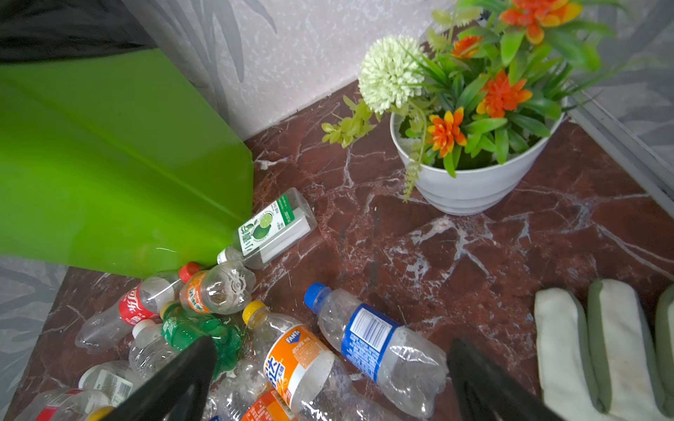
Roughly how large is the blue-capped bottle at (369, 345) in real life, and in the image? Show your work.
Real size ≈ 14.5 cm
Endpoints: (309, 307), (440, 391)
Size in the image = √((440 − 309)² + (391 − 307)²) = 156 px
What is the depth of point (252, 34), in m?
0.425
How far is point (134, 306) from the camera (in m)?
0.375
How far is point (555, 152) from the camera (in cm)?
26.7
